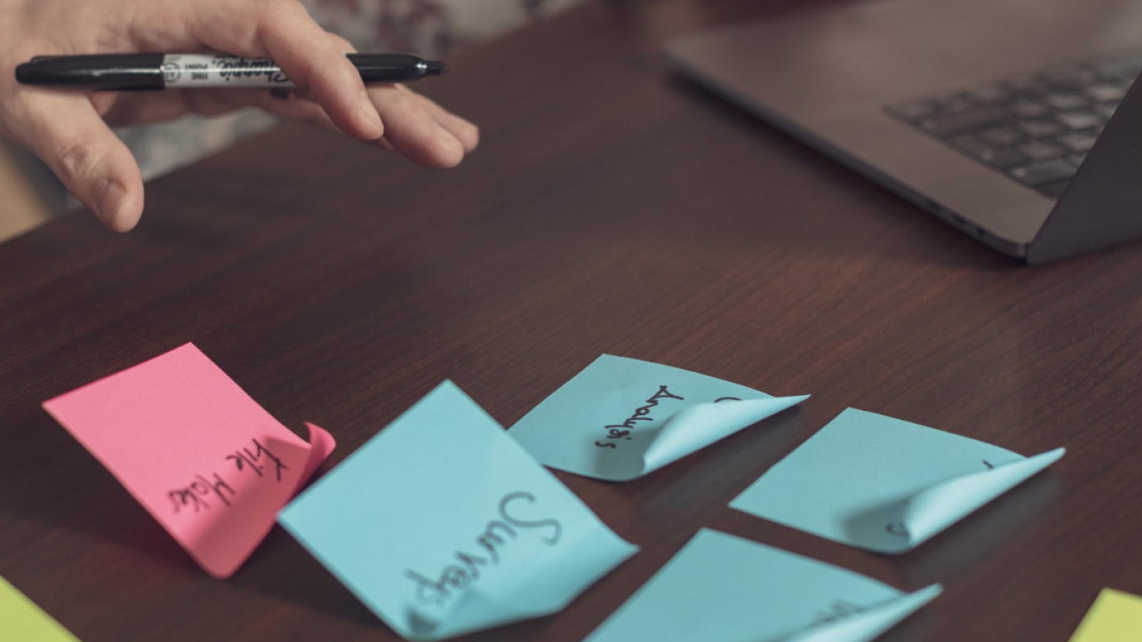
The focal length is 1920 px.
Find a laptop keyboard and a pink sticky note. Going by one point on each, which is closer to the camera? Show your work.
Laptop keyboard: at (1030, 119), depth ~ 68.2 cm
Pink sticky note: at (195, 452), depth ~ 52.6 cm
Compare the depths: 52.6 < 68.2
Closer to the camera: pink sticky note
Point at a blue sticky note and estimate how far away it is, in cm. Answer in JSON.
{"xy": [743, 623], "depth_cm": 47.1}
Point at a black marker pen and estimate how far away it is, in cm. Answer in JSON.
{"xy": [198, 71], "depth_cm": 63.3}
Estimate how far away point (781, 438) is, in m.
0.53
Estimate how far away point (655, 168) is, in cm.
68.0
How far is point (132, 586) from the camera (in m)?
0.50
